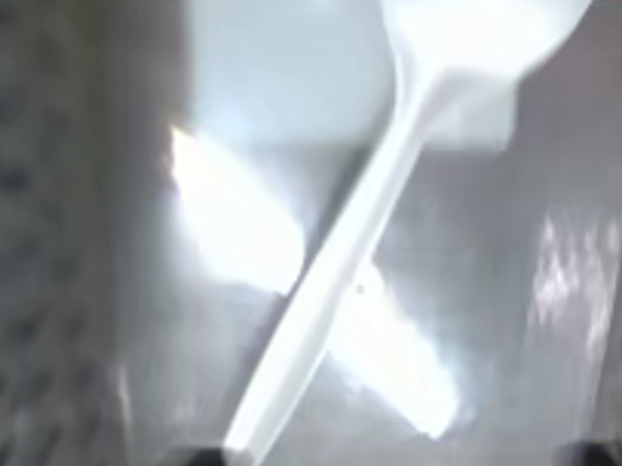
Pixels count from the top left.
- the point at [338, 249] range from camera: 0.204 metres
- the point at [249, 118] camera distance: 0.191 metres
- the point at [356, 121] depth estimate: 0.190 metres
